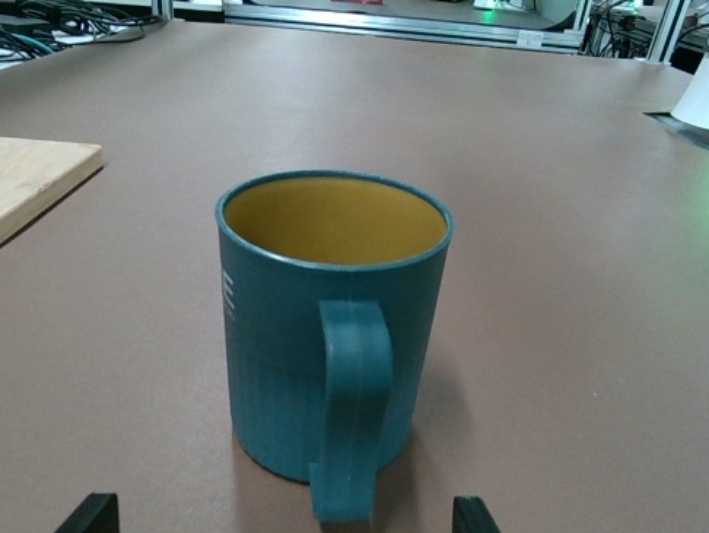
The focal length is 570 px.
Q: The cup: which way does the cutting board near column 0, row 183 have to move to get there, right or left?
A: right
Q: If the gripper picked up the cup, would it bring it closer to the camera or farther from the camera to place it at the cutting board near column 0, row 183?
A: farther
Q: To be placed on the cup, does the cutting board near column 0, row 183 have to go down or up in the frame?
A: down
